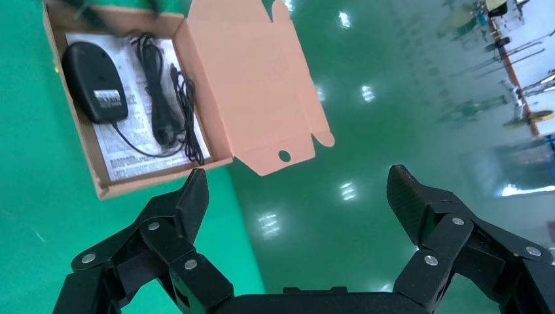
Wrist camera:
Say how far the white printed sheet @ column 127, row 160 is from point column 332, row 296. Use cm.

38.6

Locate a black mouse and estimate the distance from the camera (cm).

column 95, row 81, 36.8 cm

